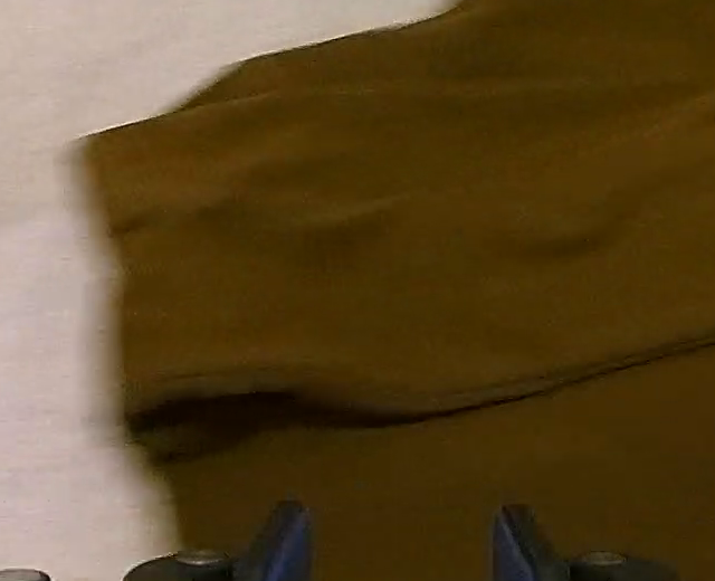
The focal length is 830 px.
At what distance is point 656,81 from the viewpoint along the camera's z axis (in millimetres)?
251

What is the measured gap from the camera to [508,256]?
22.8cm

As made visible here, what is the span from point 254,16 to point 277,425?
17.9 centimetres

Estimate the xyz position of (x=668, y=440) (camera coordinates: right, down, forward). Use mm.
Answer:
(77, 37, 194)

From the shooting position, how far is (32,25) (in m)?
0.33

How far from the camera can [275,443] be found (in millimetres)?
211

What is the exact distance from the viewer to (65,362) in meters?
0.24

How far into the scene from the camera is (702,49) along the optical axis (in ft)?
0.88

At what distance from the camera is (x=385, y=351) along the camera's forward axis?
0.705 feet

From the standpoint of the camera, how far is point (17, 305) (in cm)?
25.7

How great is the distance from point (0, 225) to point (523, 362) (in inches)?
7.37

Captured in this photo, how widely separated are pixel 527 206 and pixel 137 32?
0.18 meters

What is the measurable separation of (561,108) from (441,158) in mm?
42

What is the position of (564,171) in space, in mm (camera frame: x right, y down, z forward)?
(61, -36, 239)

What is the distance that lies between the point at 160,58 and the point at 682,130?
0.20 m

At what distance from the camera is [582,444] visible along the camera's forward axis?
197 mm

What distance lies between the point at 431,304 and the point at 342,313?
0.02 meters

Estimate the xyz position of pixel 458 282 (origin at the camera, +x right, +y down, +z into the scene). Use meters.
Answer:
(0.027, -0.002, 0.225)
